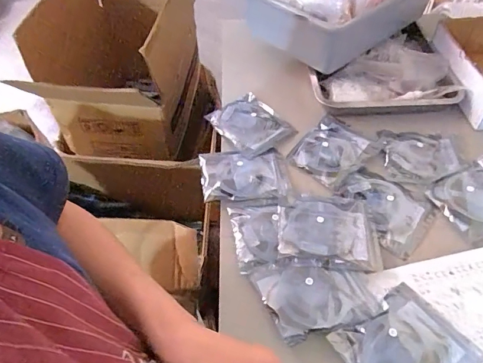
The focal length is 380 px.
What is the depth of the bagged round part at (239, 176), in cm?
67.4
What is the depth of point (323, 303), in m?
0.526
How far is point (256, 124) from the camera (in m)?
0.751
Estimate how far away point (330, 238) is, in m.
0.583
